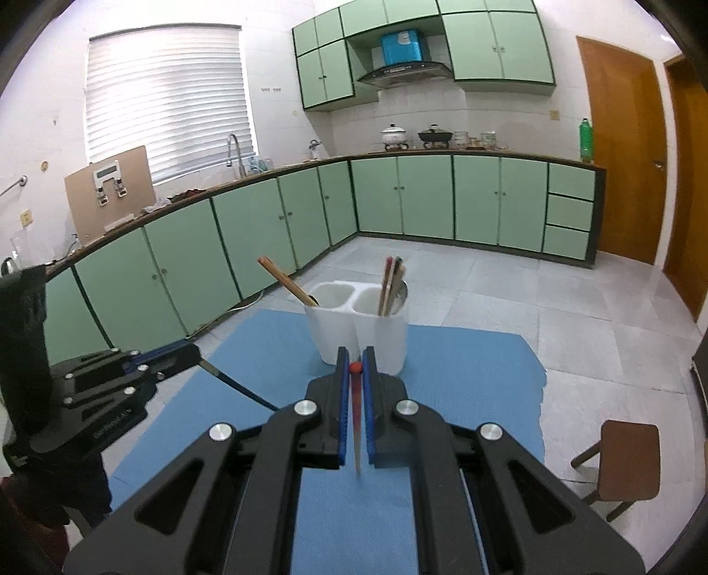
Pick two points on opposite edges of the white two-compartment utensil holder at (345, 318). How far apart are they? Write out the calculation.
Real size ≈ 14.5 cm
Edge pixels: (308, 322), (407, 331)
Size in the image = √((407 − 308)² + (331 − 322)²) = 99 px
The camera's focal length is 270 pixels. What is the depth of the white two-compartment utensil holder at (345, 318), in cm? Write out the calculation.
Distance from the camera = focal length × real size ÷ size in the image = 270 × 14.5 ÷ 99 = 39.5 cm
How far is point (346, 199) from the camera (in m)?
2.32
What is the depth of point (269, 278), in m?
1.76
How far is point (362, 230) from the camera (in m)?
2.54
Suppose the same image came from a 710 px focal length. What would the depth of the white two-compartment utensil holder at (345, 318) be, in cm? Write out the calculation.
Distance from the camera = focal length × real size ÷ size in the image = 710 × 14.5 ÷ 99 = 104.0 cm
